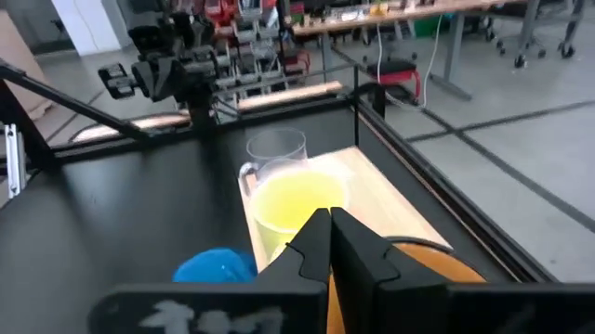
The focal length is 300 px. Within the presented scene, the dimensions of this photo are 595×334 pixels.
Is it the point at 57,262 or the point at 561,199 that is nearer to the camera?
the point at 57,262

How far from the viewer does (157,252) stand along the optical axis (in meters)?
0.422

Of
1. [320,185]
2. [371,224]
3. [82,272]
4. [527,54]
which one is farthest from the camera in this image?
[527,54]

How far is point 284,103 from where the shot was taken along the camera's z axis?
77.3cm

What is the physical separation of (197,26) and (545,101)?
9.099ft

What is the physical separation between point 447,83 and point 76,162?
2962 mm

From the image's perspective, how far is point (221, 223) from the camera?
45.6cm

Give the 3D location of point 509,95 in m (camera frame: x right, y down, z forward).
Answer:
(1.767, -0.616, 2.512)

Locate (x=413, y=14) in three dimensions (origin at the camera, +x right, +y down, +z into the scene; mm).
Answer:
(832, -1124, 2181)

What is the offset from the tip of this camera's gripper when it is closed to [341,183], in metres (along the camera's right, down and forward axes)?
(0.028, -0.005, 0.163)

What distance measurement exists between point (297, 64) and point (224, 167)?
9.841 feet

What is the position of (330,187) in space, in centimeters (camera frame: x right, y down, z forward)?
(2.8, 1.8, 26.9)

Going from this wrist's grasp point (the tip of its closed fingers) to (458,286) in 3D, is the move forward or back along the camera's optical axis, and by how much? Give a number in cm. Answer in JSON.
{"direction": "back", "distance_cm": 7.5}

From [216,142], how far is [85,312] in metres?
0.399

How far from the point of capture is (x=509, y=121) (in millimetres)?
2170

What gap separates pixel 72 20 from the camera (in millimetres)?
4058

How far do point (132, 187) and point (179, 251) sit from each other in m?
0.223

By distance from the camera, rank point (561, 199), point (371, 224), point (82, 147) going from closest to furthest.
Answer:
point (371, 224), point (82, 147), point (561, 199)

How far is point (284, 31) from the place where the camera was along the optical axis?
2.256 meters

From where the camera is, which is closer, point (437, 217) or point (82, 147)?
point (437, 217)

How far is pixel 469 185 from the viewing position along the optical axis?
5.396ft

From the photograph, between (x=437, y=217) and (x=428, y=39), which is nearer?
(x=437, y=217)

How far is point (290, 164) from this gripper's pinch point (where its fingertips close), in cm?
23.4

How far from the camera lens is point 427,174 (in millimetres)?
465

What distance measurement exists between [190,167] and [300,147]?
33.0cm

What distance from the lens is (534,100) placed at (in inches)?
93.71

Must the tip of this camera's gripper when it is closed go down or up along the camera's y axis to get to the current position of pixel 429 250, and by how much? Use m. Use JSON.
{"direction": "down", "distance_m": 0.037}
